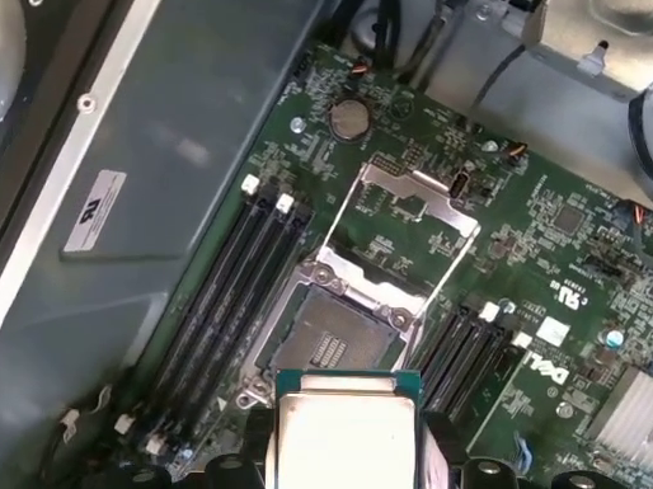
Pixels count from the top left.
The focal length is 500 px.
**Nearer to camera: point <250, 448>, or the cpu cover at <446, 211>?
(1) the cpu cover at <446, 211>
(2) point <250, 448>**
2

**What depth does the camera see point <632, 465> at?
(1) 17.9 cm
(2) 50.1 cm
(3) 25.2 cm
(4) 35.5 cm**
3

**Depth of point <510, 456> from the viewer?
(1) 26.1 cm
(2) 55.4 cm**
1

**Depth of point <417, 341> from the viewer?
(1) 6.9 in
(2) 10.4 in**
2

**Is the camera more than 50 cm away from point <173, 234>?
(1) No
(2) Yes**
1

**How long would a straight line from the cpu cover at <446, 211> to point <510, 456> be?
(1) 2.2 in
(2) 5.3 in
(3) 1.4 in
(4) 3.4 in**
2

